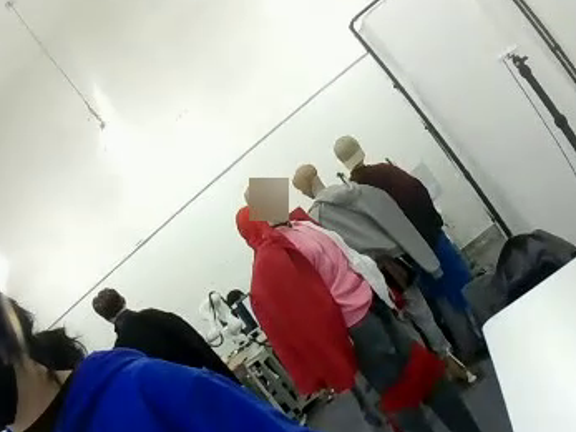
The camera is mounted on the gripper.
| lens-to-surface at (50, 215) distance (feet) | 20 |
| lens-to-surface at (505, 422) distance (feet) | 8 |
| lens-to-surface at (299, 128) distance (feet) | 18 |
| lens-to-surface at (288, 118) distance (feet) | 18 |
